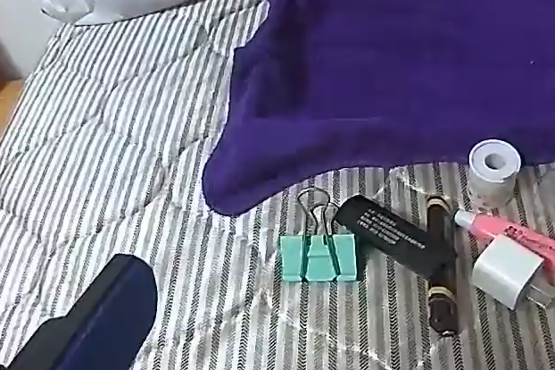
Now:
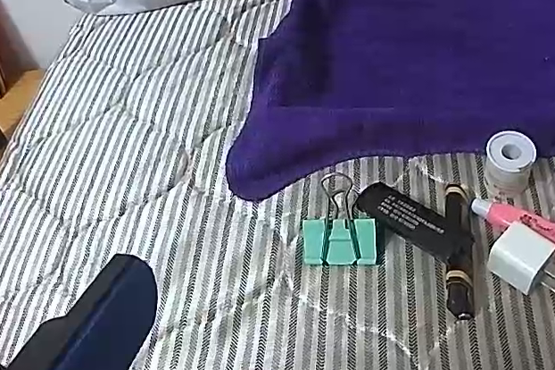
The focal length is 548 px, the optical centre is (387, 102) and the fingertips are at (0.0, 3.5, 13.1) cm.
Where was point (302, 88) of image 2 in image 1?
[280, 97]
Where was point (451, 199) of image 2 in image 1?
[433, 212]
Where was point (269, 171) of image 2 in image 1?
[246, 184]
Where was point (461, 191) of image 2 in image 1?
[444, 203]
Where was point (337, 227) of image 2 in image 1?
[316, 243]
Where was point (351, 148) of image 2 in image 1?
[331, 160]
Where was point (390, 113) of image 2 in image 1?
[372, 122]
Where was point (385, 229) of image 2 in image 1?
[365, 244]
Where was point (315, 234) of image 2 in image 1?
[293, 250]
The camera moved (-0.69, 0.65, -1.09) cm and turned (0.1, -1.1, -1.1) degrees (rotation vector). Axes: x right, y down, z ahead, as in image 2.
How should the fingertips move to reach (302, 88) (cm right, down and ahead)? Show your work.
Same point in image 1: (280, 97)
Lens distortion: too large to triangulate
Depth ≈ 37.1 cm
Right of the camera = (x - centre x) × depth / focal length = (302 - 387) × 37.1 / 548 = -5.8 cm
Down from the camera = (y - centre y) × depth / focal length = (88 - 102) × 37.1 / 548 = -0.9 cm
Offset = (right, down, depth) - fingertips = (-5.8, -0.9, 37.1) - (0.0, 3.5, 13.1) = (-5.8, -4.4, 24.0) cm
Is that point where the fingertips would close? no
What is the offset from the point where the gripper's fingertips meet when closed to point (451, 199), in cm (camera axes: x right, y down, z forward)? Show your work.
Same point in image 1: (433, 212)
Lens distortion: small
With the camera's turn undone = (433, 212) rotated by (-0.1, 1.1, 1.1) degrees = (441, 214)
Parallax in y = 214 - 199 = 15 px
Pixels from centre = 214 - 102 = 112 px
Depth = (focal length × move down - pixels from centre × move ahead) / parallax = (548 × 0.65 - 112 × (-1.09)) / 15 = (356.2 - (-122.08)) / 15 = 478.28 / 15 = 31.9 cm
Right of the camera = (x - centre x) × depth / focal length = (451 - 387) × 31.9 / 548 = 3.7 cm
Down from the camera = (y - centre y) × depth / focal length = (199 - 102) × 31.9 / 548 = 5.6 cm
Offset = (right, down, depth) - fingertips = (3.7, 5.6, 31.9) - (0.0, 3.5, 13.1) = (3.7, 2.1, 18.8) cm
Is that point where the fingertips would close? no
